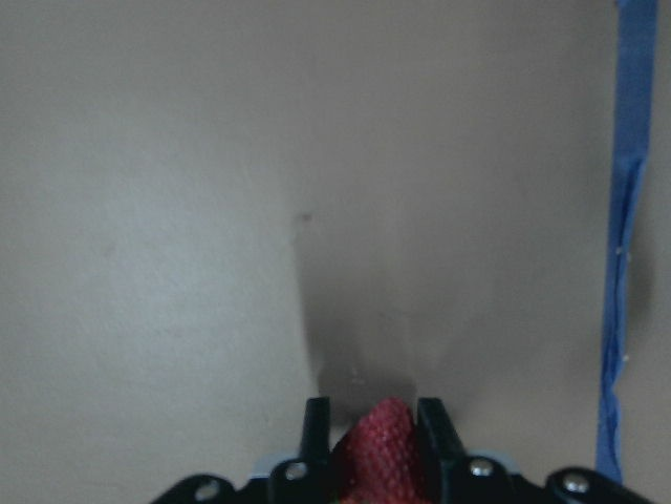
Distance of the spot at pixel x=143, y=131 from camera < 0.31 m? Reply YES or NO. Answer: YES
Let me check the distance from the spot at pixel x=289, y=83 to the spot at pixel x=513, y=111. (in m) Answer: 0.062
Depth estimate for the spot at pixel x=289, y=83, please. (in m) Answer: 0.132
